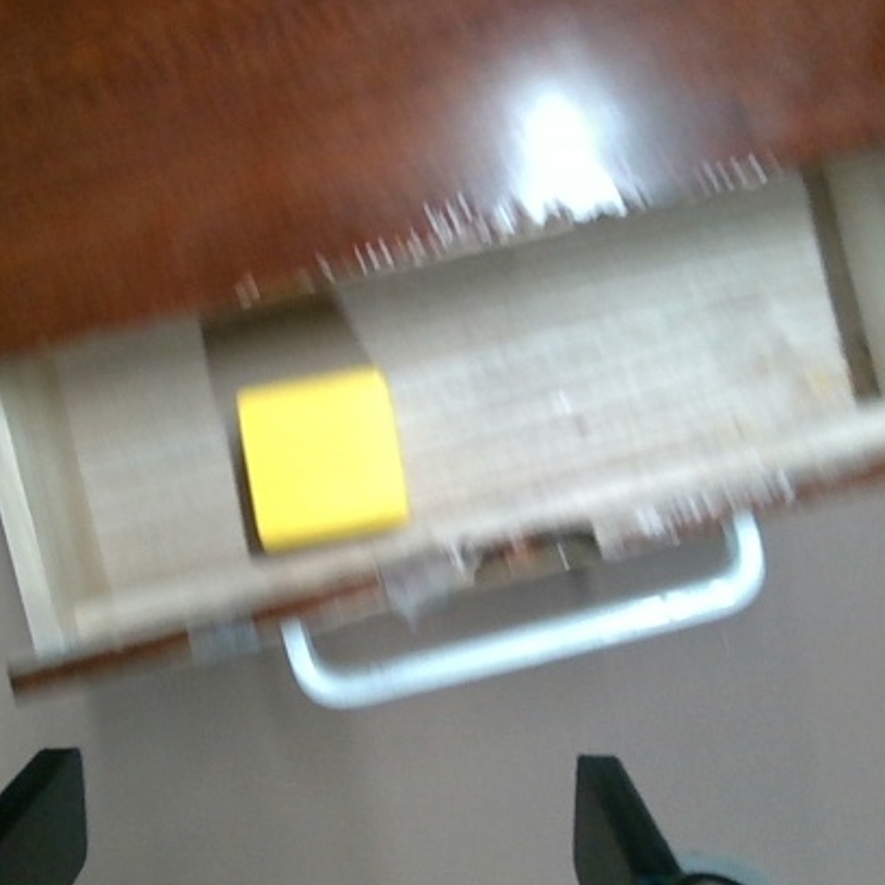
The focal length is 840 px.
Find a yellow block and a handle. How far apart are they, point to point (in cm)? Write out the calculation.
Yellow block: pixel (323, 455), depth ≈ 33.0 cm
Handle: pixel (706, 598), depth ≈ 41.4 cm
Offset in the image plane ≈ 19.5 cm
Depth offset = 41.4 − 33.0 = 8.4 cm
Straight-line distance = √(offset in the image plane² + depth offset²) = √(19.5² + 8.4²) = 21.2 cm
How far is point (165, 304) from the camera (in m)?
0.28
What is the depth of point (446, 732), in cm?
44.1
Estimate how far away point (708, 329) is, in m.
0.37
